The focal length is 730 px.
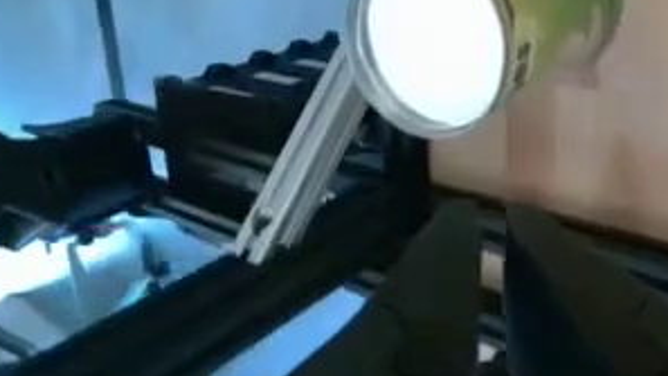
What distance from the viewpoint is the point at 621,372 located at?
0.064 m

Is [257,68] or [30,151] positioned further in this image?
[257,68]

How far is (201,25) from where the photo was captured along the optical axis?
178.8cm

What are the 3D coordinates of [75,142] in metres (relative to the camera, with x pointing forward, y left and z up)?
(0.524, 0.174, 0.033)

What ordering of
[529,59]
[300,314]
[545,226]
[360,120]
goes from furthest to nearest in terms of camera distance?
[360,120], [300,314], [529,59], [545,226]

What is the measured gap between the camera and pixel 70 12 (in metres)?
2.199

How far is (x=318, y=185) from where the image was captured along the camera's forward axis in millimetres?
355

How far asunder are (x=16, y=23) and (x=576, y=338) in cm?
262.7

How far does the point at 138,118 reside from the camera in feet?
1.807

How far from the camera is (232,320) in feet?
1.008

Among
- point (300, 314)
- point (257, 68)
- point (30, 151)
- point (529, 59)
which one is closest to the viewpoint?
point (529, 59)

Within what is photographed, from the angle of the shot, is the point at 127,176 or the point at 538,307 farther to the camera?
the point at 127,176

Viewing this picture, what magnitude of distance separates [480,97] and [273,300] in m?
0.134

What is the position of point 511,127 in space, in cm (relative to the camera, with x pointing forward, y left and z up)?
(34.6, -8.6, 2.9)

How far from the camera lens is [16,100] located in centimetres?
259.4

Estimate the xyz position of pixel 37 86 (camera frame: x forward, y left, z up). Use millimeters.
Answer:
(2473, 946, 335)

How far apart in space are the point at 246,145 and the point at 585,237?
398 millimetres

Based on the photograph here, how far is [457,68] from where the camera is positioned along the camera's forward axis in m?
0.237

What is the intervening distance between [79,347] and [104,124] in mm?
284

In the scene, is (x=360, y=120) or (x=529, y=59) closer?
(x=529, y=59)

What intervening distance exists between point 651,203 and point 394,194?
134 mm

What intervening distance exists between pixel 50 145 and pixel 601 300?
0.494 metres

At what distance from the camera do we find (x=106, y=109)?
0.563m
